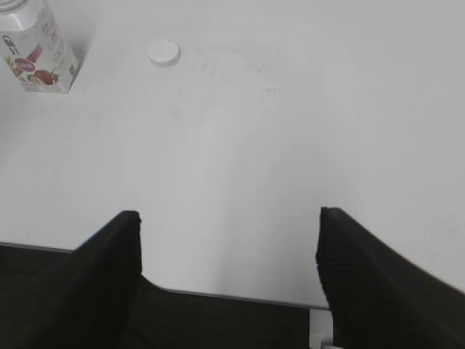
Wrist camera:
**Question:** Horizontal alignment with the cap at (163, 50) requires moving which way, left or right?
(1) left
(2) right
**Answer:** 1

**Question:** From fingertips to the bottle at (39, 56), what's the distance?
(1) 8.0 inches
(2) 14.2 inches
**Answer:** 2

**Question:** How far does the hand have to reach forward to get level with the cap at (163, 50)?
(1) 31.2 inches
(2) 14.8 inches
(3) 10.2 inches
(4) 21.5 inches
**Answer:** 2

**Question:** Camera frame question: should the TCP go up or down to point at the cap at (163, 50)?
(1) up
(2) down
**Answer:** 1

